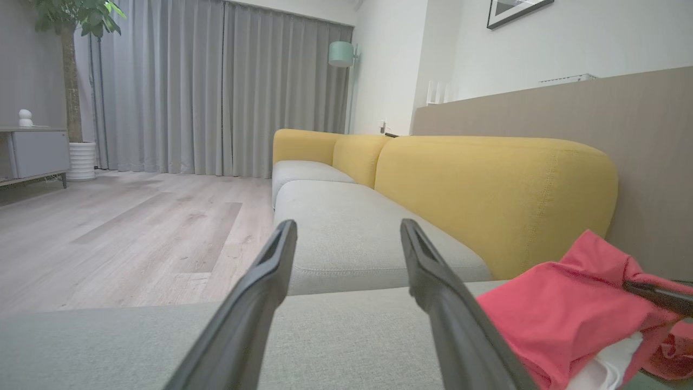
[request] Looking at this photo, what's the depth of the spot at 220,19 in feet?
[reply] 9.8 feet
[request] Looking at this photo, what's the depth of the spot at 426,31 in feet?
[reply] 5.8 feet
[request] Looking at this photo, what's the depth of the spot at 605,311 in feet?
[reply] 0.8 feet
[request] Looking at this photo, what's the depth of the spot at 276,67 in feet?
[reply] 10.8 feet
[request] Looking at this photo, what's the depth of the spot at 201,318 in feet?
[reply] 1.1 feet
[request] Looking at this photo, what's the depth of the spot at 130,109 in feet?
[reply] 9.7 feet
